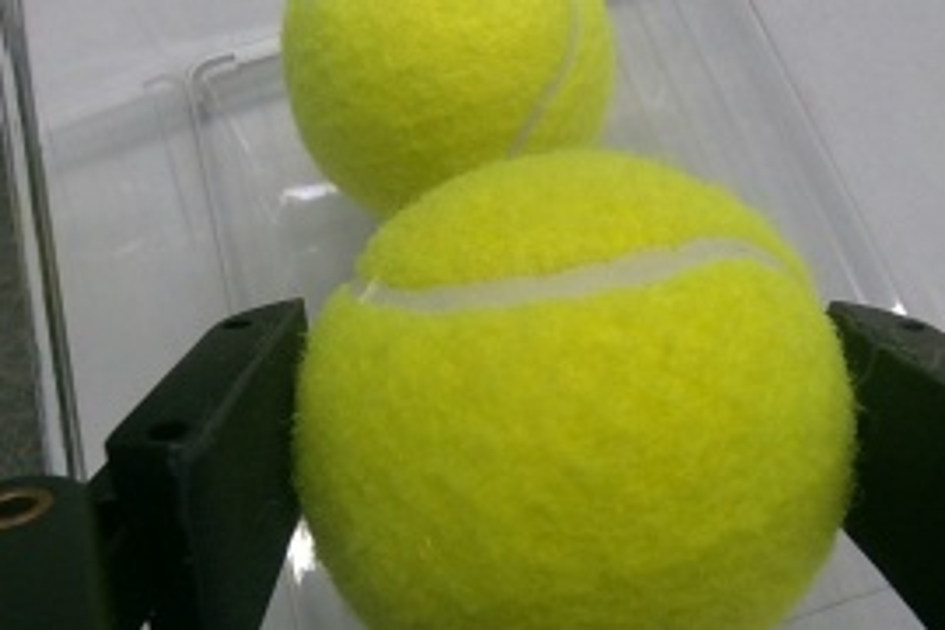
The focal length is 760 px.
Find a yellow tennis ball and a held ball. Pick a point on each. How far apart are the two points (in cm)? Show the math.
Yellow tennis ball: pixel (575, 432), depth ≈ 7.5 cm
Held ball: pixel (446, 89), depth ≈ 12.9 cm
Difference in the image plane ≈ 6.0 cm
Depth difference = 12.9 - 7.5 = 5.4 cm
Total distance = sqrt(difference in the image plane^2 + depth difference^2) = sqrt(6.0^2 + 5.4^2) = 8.1 cm
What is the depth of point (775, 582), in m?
0.085
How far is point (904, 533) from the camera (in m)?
0.091
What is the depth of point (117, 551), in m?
0.075
